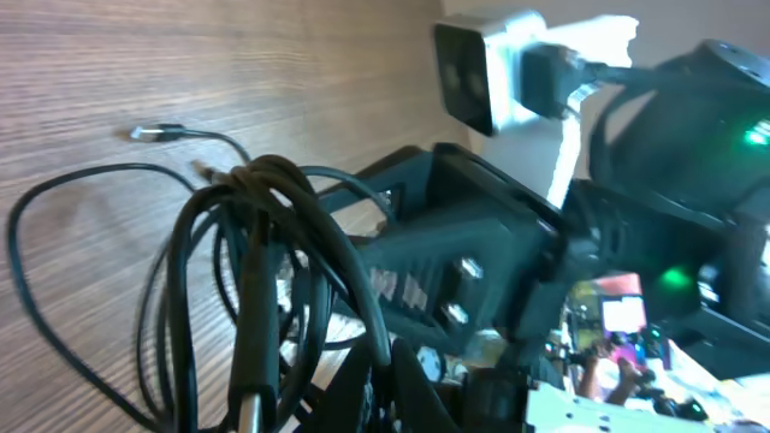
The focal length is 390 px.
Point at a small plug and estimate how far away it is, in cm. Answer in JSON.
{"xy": [161, 132], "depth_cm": 25.9}
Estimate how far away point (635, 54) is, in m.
0.658
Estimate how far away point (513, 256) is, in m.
0.145
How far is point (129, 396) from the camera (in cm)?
22.8
